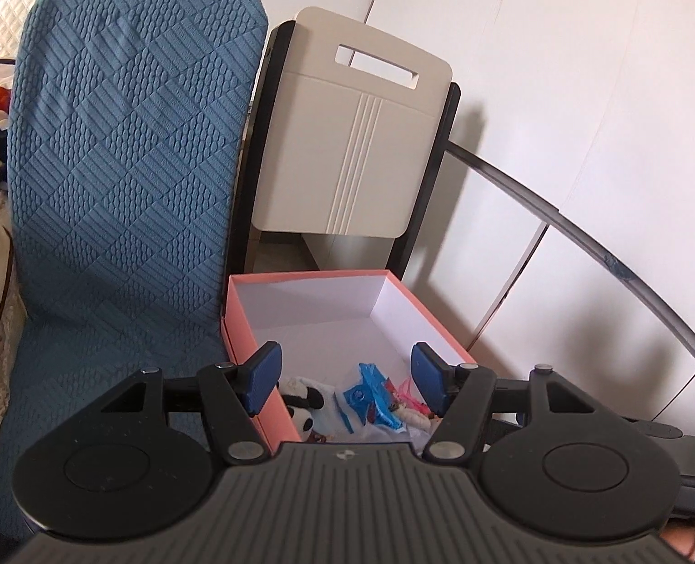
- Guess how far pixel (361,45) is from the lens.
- Roughly 40.7 cm.
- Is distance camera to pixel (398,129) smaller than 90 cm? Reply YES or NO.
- YES
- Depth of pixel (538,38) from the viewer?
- Roughly 46.4 cm from the viewpoint.
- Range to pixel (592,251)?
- Around 42.9 cm.
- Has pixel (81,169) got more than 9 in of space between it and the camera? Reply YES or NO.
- YES
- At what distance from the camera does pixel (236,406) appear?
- About 7.7 cm from the camera.
